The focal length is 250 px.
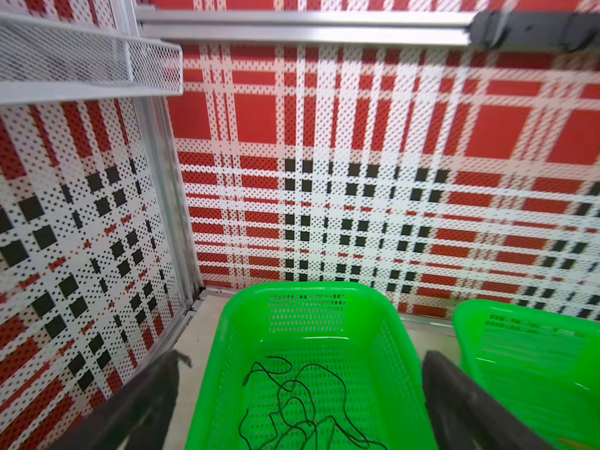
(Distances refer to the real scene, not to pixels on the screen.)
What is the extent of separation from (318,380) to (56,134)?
45.6 cm

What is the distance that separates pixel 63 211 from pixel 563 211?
0.72 metres

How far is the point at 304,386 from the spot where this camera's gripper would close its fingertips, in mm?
335

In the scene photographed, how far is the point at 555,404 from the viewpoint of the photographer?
373 mm

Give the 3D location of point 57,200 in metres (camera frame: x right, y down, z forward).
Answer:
(-0.283, -0.027, 0.294)

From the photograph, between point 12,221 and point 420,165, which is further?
point 420,165

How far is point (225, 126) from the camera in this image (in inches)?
16.57

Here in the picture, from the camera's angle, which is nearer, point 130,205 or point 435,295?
point 130,205

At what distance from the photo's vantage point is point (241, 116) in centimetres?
41.0

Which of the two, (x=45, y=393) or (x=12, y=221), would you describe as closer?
(x=12, y=221)

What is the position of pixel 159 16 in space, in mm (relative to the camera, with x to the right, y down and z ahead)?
(-187, -260, 333)

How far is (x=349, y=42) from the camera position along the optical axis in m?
0.32

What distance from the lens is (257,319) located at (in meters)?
0.43

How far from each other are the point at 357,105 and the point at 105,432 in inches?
16.02

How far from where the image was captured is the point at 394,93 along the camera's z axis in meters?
0.37

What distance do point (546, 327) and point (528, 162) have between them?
24.3cm

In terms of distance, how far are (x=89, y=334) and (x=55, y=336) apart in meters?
0.05

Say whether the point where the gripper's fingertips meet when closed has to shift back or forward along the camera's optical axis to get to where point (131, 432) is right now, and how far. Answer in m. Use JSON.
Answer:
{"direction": "back", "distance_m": 0.019}

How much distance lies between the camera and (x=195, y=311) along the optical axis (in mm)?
523

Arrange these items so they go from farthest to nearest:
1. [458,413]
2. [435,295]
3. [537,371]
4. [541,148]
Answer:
[435,295], [537,371], [541,148], [458,413]

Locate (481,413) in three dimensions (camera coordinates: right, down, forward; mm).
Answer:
(46, 45, 64)

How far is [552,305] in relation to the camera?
1.652ft

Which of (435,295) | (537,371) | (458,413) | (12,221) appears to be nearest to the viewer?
(458,413)

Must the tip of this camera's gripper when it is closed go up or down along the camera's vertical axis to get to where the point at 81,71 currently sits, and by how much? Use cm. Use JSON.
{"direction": "up", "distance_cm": 20.0}

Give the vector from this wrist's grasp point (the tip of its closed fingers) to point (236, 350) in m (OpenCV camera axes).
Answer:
(-0.094, 0.126, 0.284)

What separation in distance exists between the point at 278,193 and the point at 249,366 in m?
0.28

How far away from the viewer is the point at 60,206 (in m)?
0.30
